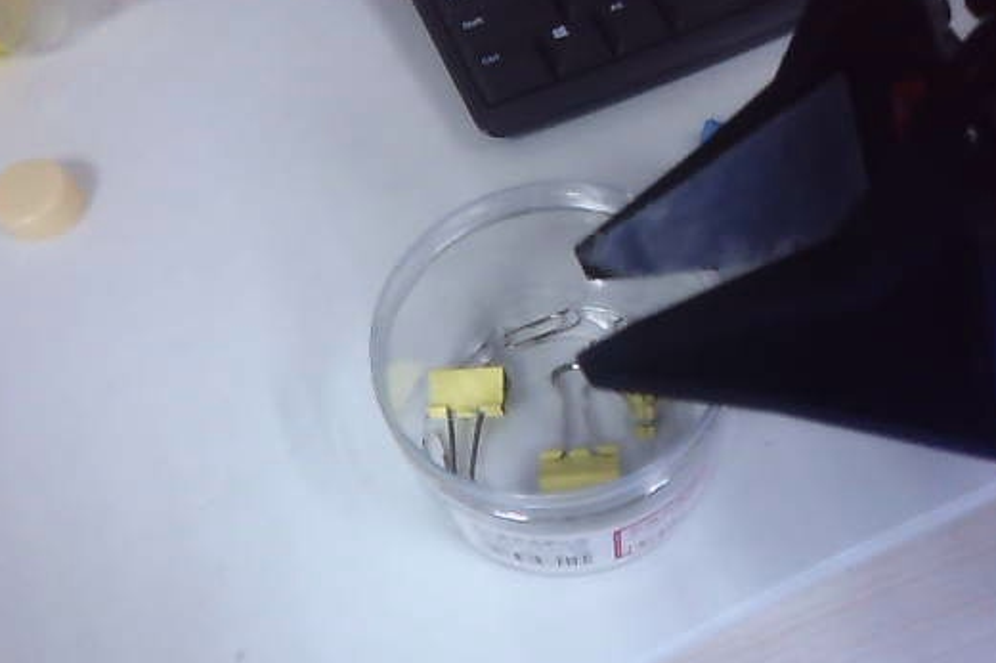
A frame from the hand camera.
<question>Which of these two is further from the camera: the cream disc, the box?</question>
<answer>the cream disc</answer>
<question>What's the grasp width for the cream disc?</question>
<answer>1.3 in</answer>
